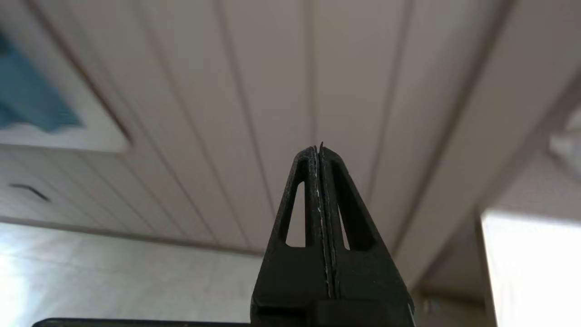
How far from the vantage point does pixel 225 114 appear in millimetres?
554

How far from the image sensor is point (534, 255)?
0.316 metres

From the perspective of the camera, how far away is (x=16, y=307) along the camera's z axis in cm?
109.0

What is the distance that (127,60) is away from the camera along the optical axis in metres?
0.493

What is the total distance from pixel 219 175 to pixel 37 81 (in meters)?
0.394

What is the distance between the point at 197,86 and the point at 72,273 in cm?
108.4

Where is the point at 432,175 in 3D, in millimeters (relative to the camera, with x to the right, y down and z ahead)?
(239, 11, 508)

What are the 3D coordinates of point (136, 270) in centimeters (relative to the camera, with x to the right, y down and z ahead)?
(-59.1, 38.0, 111.2)

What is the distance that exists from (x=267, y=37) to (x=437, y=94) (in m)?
0.264

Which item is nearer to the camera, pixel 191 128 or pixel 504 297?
pixel 504 297

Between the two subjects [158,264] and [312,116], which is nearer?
[312,116]

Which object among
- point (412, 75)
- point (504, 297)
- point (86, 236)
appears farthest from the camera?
point (86, 236)

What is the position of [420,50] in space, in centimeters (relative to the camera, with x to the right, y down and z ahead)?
(17.1, -16.0, 39.5)

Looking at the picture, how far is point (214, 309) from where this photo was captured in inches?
39.14

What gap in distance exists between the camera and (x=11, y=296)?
3.666 feet

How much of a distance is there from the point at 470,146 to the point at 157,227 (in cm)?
98.0

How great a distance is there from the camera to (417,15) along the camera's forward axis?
1.196 feet

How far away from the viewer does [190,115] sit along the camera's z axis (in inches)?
22.40

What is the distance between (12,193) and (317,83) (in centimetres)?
118.2

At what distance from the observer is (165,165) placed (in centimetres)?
71.4

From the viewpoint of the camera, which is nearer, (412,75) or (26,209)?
(412,75)

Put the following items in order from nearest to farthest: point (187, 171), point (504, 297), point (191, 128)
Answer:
point (504, 297) → point (191, 128) → point (187, 171)

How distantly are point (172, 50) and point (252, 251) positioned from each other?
2.500ft
